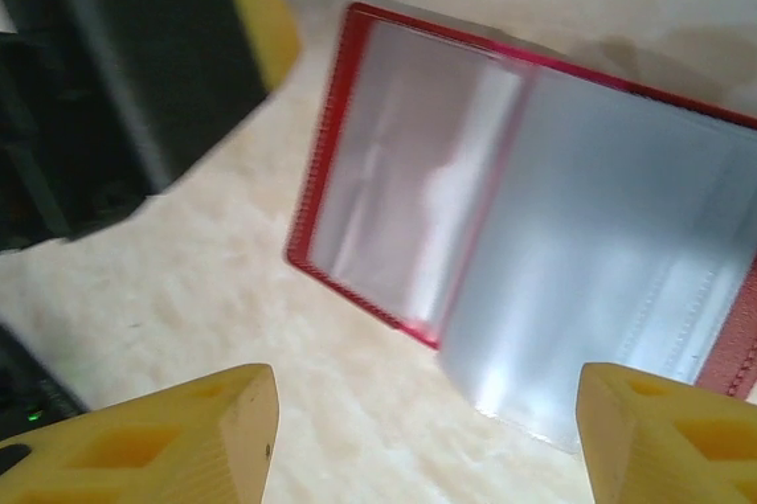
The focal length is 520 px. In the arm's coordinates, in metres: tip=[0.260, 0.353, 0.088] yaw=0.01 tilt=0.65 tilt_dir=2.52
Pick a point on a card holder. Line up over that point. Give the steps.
Card holder: pixel (536, 213)
Spot straight below the gripper: (558, 288)
Offset right in the picture ≈ -0.008 m
Offset up in the picture ≈ 0.023 m
Picture right, in the arm's axes = (cos(yaw), sin(yaw)) = (cos(0.01), sin(0.01)) = (1.000, 0.010)
Picture up, in the arm's axes = (-sin(yaw), cos(yaw)) = (-0.010, 1.000)
Move = offset right × picture right + offset up × picture up = -0.008 × (1.000, 0.010) + 0.023 × (-0.010, 1.000) = (-0.008, 0.023) m
New position = tip + move = (0.260, 0.353) + (-0.008, 0.023) = (0.252, 0.376) m
Length of the move = √((-0.008)² + 0.023²) = 0.024 m
Lined up already (within 0.02 m)? 0.024 ≥ 0.02, so no
